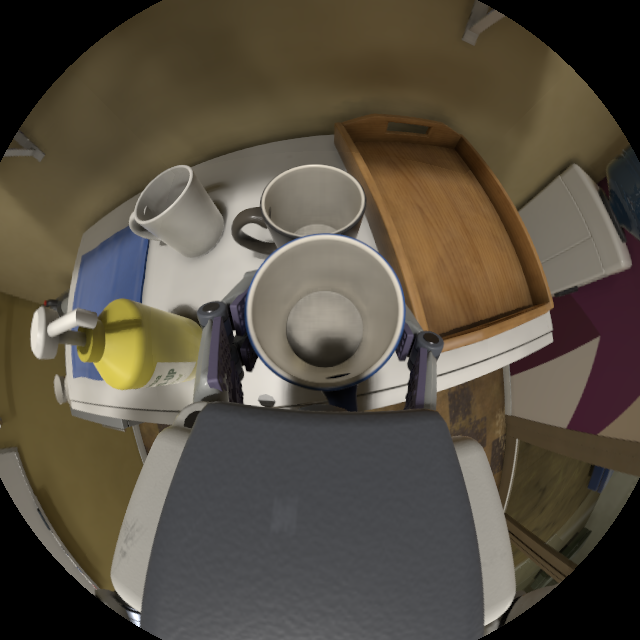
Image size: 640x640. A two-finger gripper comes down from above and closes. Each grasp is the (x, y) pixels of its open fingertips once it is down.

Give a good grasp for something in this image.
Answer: [[148, 236], [204, 180]]

